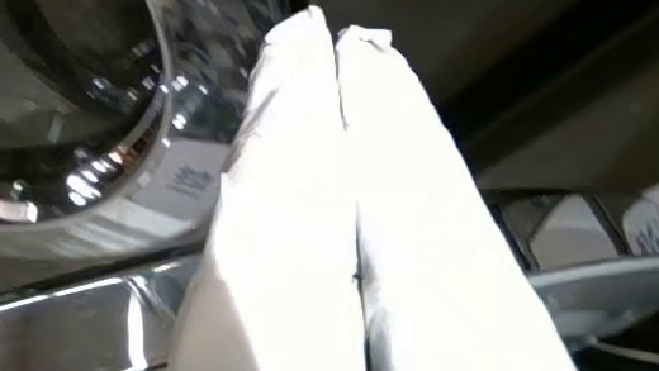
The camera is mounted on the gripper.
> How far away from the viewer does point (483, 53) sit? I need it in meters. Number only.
0.392
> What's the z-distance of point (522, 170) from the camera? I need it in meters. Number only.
0.487
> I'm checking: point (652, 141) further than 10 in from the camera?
yes
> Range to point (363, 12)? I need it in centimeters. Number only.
36.9
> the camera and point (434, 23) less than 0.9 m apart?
yes
